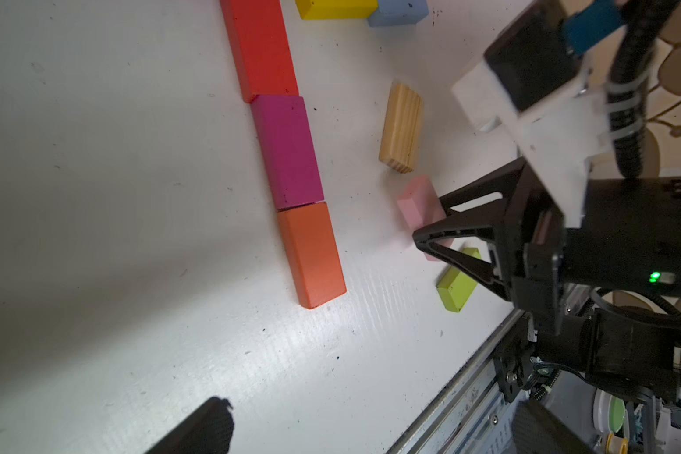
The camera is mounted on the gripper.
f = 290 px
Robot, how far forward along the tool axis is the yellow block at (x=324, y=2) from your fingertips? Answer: Something like 17.2 cm.
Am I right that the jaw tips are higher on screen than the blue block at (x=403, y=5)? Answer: No.
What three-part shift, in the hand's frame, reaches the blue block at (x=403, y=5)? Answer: You'd move 2.3 cm to the right, 14.2 cm up and 22.4 cm forward.
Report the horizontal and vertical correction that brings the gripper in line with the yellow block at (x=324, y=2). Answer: 3.2 cm to the left and 13.4 cm up, then it's aligned.
